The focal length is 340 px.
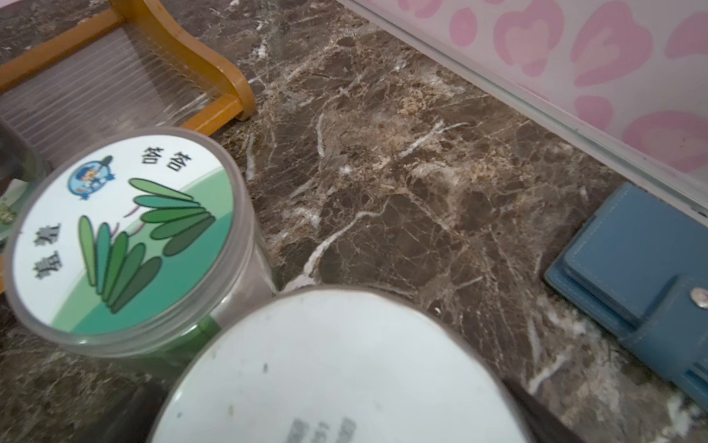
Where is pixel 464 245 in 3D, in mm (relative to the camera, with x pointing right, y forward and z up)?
(66, 215, -13)

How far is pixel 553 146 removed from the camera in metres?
0.257

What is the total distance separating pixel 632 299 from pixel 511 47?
260 mm

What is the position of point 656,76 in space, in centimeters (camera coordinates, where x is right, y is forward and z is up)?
(23.8, 28.9, 10.8)

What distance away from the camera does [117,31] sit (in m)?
0.286

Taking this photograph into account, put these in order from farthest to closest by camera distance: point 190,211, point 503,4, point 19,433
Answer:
point 503,4, point 19,433, point 190,211

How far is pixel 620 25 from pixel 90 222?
1.251 feet

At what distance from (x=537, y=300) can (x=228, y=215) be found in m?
0.174

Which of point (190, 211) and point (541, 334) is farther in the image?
point (541, 334)

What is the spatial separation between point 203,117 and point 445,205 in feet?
0.579

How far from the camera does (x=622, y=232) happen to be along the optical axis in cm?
20.2

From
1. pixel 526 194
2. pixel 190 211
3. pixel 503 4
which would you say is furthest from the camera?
pixel 503 4

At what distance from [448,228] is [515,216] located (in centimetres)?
4.4

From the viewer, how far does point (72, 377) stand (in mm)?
166

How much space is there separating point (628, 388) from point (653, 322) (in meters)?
0.033

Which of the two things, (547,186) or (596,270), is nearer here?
(596,270)

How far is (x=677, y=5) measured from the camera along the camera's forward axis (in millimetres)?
259

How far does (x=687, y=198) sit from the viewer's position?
0.266 meters

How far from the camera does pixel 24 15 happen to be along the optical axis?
327 mm

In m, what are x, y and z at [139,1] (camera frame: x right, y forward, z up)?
(-0.171, 0.245, 0.163)

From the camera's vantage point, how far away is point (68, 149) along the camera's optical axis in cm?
22.7

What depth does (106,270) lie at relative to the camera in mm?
105

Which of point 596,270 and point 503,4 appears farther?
point 503,4
